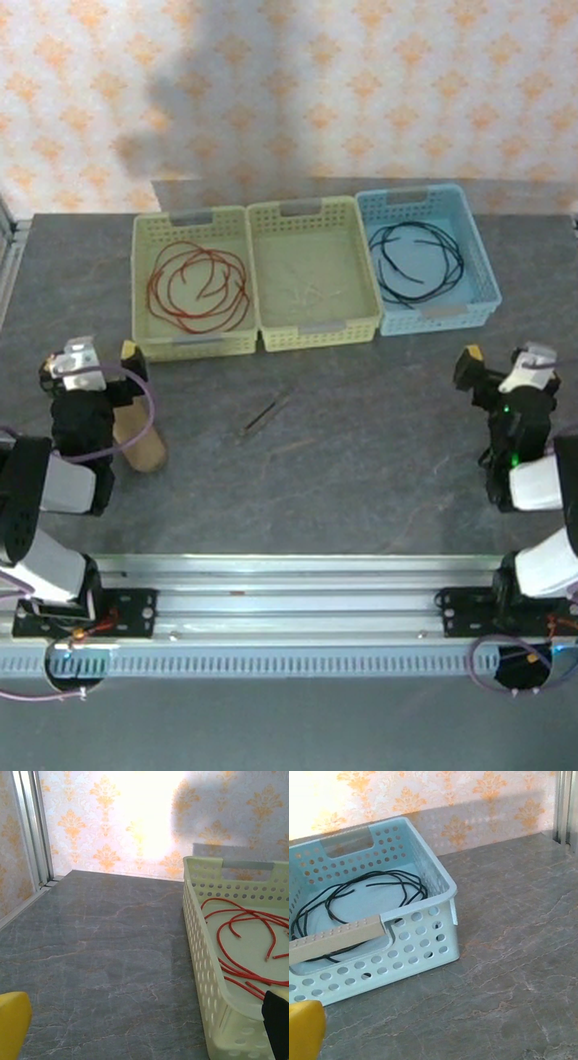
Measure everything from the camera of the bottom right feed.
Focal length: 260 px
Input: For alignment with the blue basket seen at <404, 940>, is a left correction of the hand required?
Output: Yep
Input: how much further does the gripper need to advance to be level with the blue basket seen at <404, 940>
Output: 114 mm
